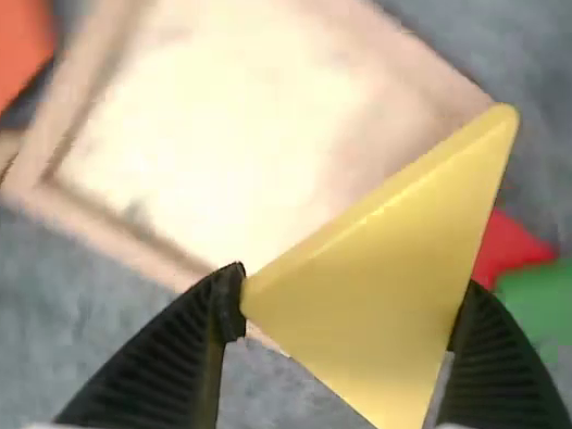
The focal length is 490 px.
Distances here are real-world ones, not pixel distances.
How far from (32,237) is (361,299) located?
0.468ft

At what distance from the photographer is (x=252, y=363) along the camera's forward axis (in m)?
0.213

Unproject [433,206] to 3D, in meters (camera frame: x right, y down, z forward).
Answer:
(0.030, -0.002, 0.101)

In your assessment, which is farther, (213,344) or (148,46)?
(148,46)

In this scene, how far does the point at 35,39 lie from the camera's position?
0.163m

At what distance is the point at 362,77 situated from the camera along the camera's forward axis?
0.170 m

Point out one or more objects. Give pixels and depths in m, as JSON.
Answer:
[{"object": "yellow triangle", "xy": [389, 320], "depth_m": 0.114}]

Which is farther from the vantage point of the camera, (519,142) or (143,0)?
(519,142)

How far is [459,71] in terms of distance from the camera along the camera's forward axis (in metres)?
0.174

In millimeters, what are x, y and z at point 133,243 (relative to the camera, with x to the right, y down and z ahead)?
(-56, 11, 184)

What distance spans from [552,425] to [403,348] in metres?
0.042

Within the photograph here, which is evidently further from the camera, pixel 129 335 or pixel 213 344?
pixel 129 335

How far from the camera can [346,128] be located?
0.179 meters

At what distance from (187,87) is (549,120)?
0.133 m

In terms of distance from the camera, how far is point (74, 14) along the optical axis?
0.167m

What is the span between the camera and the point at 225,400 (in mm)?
219

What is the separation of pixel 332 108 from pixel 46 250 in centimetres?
12.3

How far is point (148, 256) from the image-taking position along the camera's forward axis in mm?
185
